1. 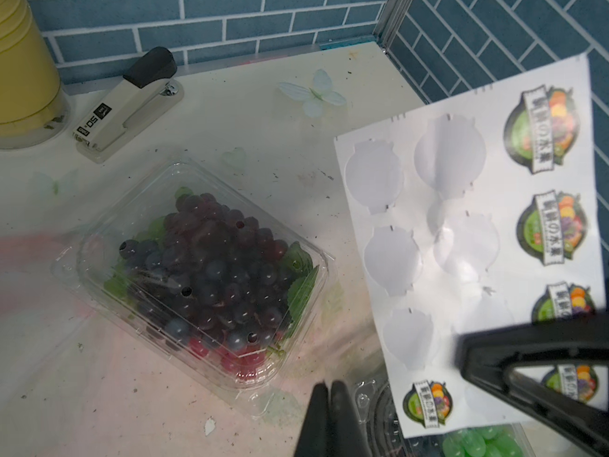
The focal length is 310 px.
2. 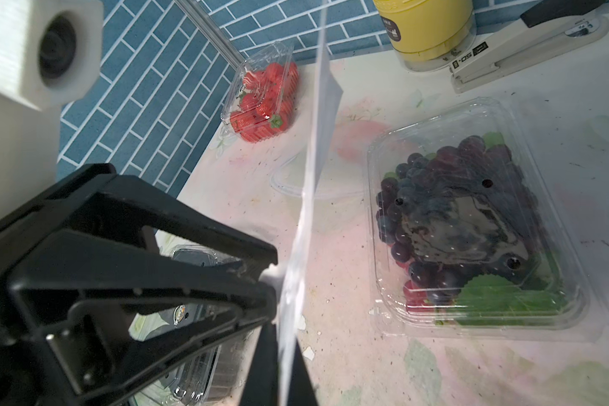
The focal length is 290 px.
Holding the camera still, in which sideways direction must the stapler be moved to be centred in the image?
Left
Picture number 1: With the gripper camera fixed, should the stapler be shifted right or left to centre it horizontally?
Right
